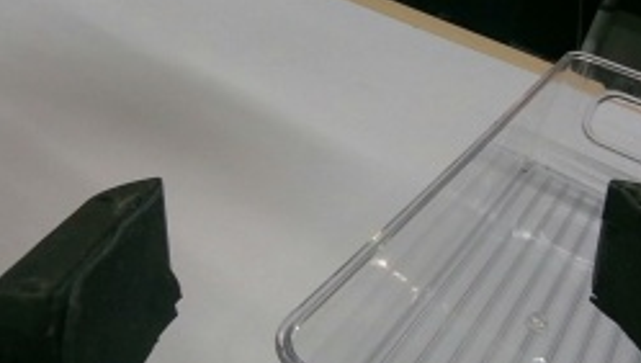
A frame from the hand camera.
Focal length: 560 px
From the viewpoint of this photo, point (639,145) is 33cm away.
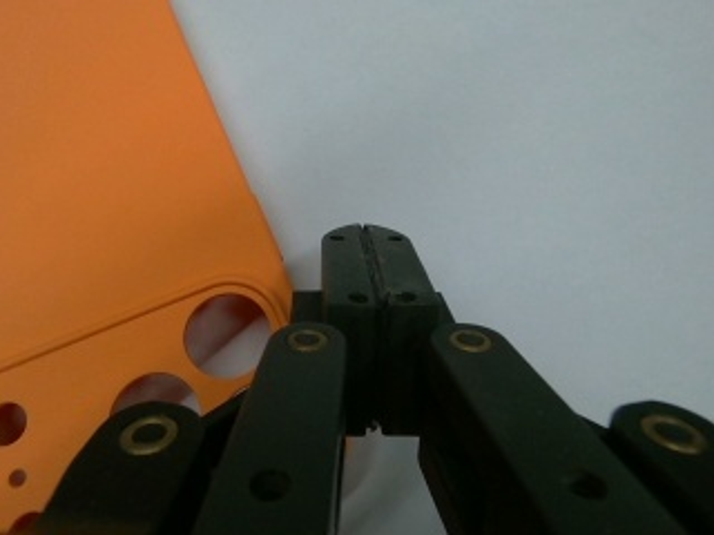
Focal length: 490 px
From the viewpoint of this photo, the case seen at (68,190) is 11cm away.
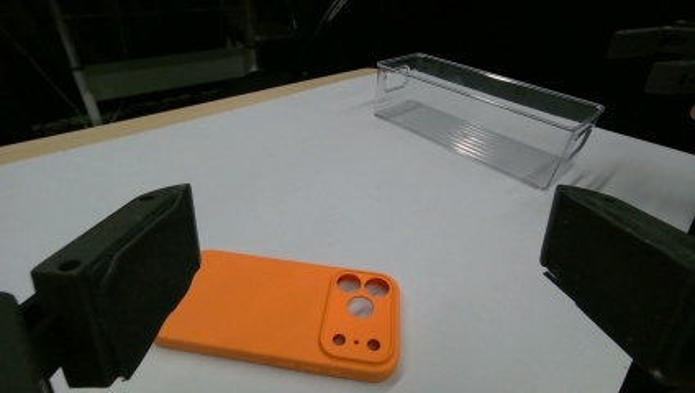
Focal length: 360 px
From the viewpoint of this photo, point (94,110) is 145cm away.
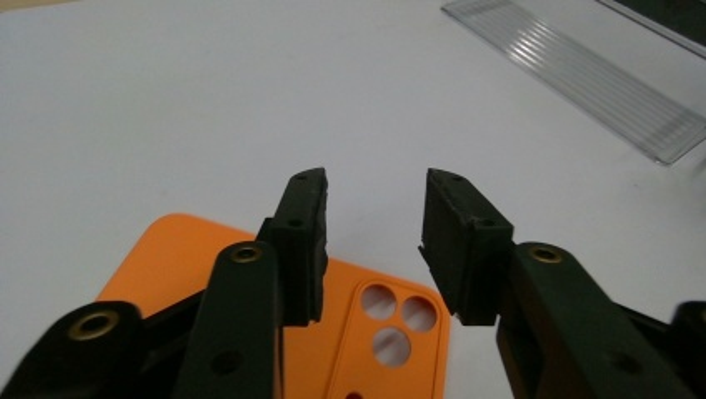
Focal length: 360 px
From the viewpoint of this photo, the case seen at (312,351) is 15cm away.
